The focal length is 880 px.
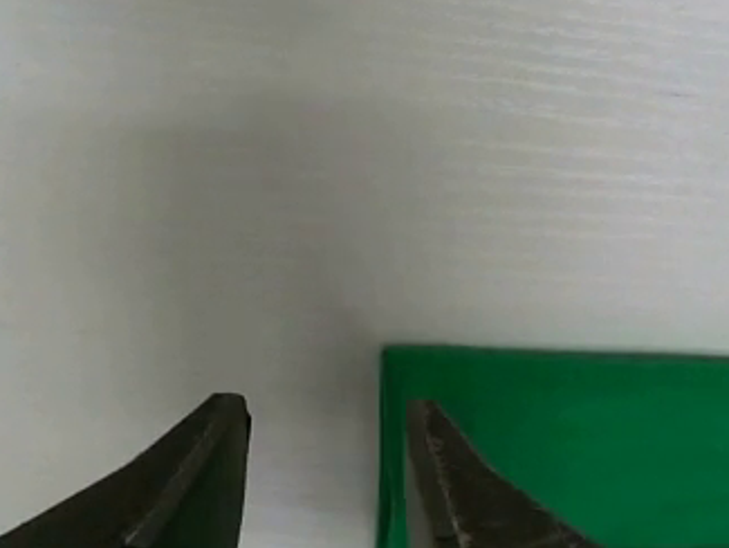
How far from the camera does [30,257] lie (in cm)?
16.0

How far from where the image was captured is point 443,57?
0.14 meters

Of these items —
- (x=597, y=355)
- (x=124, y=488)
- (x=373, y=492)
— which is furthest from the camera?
(x=373, y=492)

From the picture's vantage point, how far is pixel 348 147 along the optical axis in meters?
0.15

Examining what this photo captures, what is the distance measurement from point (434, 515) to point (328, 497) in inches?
3.92

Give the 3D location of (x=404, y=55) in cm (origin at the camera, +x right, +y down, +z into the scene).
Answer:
(0.6, -3.3, 13.7)

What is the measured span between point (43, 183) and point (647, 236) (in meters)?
0.10

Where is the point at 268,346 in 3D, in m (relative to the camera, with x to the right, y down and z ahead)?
(-0.019, 0.014, 0.170)

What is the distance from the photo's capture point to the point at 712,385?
0.559 ft

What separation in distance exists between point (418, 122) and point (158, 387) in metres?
0.08

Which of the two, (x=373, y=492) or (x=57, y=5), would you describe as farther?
(x=373, y=492)

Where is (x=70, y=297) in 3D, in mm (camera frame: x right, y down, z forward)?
(-55, 4, 165)

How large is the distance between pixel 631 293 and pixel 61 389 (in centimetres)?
11.3

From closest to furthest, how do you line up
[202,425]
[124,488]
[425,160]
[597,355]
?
[124,488] → [202,425] → [425,160] → [597,355]

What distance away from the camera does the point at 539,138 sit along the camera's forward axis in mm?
144

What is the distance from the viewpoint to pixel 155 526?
91 mm

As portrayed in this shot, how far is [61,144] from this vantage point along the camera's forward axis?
147 millimetres

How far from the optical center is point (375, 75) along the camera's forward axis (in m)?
0.14

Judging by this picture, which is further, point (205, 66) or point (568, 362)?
point (568, 362)

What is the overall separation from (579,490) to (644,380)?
0.03 meters

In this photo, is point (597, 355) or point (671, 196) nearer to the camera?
point (671, 196)

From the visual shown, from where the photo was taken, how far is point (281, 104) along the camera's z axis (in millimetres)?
142

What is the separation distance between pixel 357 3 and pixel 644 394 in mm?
94
